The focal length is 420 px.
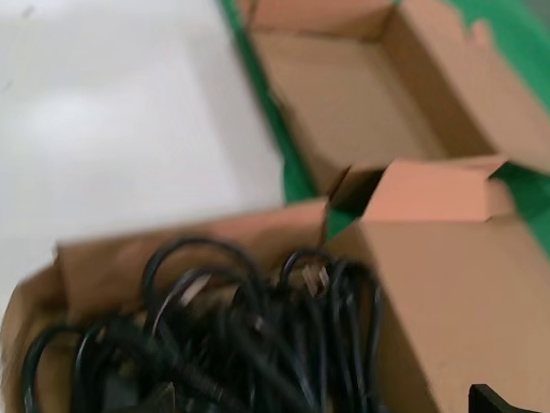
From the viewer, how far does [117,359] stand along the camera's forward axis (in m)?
0.241

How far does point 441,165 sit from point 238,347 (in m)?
0.230

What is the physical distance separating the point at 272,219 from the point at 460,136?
260mm

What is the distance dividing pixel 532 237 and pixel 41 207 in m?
0.440

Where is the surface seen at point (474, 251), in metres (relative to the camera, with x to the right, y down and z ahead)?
(0.180, 0.041, 0.371)

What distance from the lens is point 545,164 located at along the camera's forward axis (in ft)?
1.484

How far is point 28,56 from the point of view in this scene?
37.4cm

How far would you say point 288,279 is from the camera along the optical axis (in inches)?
11.74

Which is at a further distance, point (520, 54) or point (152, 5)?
point (520, 54)

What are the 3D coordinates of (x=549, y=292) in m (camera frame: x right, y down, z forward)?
(0.253, 0.079, 0.373)

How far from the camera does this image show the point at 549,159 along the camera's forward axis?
0.482 m

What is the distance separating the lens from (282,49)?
46.4 cm

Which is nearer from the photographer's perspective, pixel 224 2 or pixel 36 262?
pixel 36 262

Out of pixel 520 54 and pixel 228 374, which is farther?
pixel 520 54

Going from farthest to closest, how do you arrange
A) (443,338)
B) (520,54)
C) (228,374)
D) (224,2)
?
1. (520,54)
2. (224,2)
3. (443,338)
4. (228,374)

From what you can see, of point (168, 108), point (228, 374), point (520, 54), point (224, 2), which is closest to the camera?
point (228, 374)

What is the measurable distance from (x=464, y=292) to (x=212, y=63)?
0.322 meters

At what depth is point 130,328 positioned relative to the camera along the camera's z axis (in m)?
0.231

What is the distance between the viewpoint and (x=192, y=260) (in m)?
0.269

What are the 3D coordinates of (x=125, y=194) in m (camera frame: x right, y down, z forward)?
(-0.113, -0.009, 0.324)

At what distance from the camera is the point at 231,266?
11.16 inches

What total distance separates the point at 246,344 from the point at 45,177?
7.91 inches

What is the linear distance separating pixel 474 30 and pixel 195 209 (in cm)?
52.0
